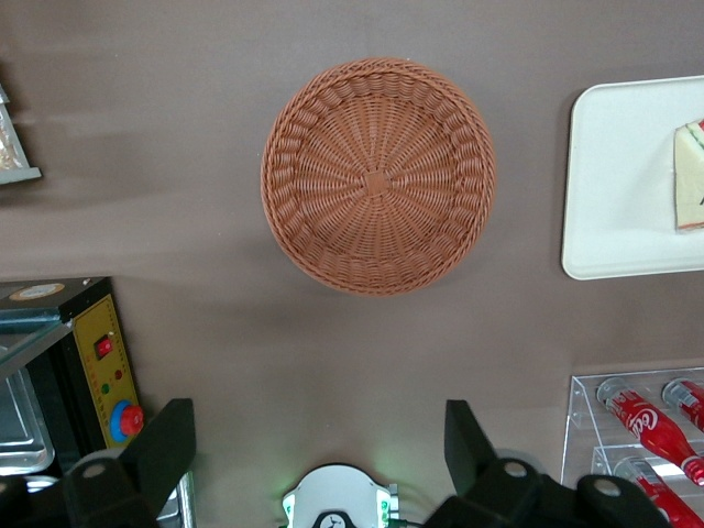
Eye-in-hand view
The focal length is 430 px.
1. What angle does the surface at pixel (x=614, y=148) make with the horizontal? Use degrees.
0 degrees
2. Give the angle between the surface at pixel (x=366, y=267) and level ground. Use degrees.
48 degrees
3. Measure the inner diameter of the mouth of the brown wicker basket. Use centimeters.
27.5 centimeters
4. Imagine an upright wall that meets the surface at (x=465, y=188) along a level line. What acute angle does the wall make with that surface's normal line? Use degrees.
54 degrees
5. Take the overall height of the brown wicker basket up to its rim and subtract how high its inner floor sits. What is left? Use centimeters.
4.8 centimeters
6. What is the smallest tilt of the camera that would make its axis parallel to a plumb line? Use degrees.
17 degrees
